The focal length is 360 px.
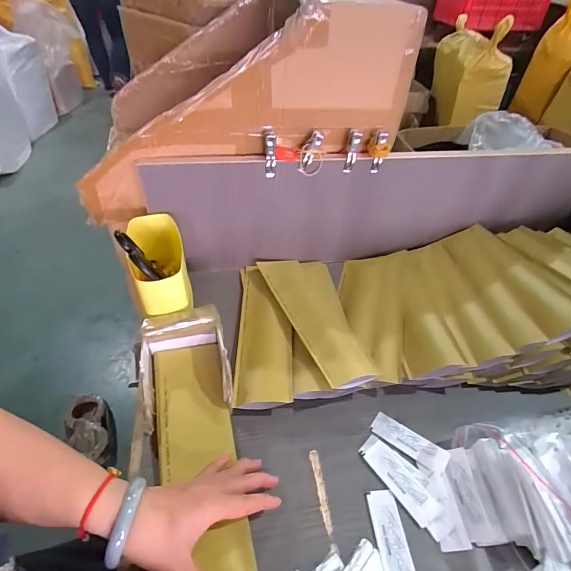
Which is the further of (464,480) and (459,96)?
(459,96)

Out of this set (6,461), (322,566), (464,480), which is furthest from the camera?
(464,480)

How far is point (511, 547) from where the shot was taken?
1.165 feet

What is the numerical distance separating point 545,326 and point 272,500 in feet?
1.33

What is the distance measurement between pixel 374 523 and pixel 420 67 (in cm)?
249.2

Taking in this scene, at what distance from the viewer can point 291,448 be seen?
1.397 ft

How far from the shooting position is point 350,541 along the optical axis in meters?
0.36

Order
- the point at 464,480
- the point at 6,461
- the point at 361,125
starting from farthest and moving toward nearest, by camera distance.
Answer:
the point at 361,125, the point at 464,480, the point at 6,461

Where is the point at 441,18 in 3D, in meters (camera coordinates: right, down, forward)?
(0.968, -1.650, 2.266)

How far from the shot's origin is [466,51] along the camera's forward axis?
5.567 ft

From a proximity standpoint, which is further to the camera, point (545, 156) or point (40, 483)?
point (545, 156)

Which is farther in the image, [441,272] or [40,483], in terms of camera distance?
[441,272]

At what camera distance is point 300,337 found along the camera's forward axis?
0.50 metres

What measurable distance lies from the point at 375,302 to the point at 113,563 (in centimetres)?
43.9

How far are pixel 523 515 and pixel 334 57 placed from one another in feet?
1.91

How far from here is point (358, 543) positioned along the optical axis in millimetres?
357

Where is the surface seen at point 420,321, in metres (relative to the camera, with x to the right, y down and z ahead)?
(0.197, 0.053, 0.522)

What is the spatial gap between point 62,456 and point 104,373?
3.328 feet

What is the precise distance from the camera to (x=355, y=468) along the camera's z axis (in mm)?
412

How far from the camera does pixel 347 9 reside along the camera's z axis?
46.0 cm

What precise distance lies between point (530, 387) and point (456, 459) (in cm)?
16.8

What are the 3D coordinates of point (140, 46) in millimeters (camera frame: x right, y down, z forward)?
(-368, -607, 944)

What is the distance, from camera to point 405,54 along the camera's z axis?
48.6 centimetres
